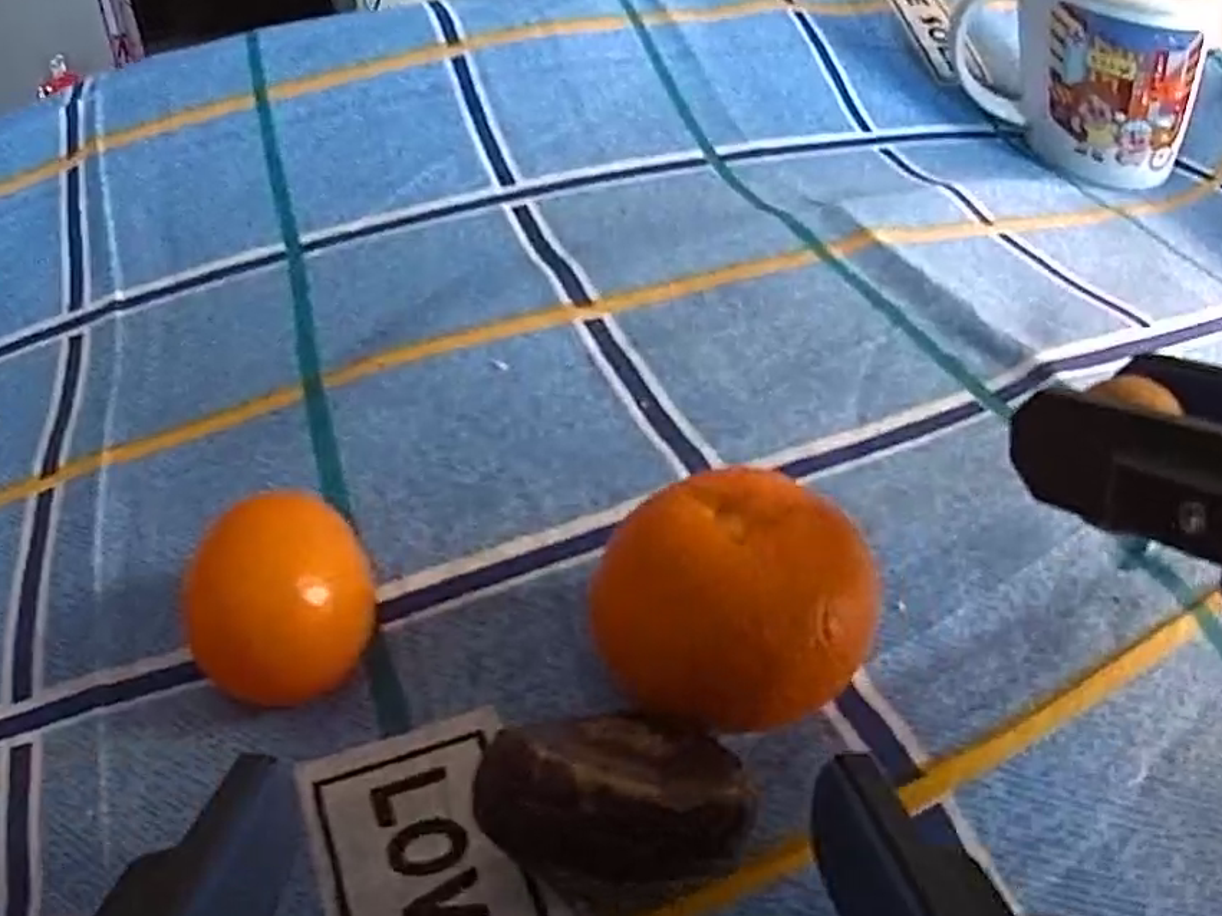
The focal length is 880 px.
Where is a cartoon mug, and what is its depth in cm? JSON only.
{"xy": [1107, 20], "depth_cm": 24.3}
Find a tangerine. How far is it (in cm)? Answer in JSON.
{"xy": [733, 590], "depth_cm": 12.8}
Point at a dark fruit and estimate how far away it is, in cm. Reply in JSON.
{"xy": [621, 798], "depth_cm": 10.8}
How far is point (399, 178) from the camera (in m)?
0.287
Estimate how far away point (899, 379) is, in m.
0.207
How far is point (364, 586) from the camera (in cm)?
15.4
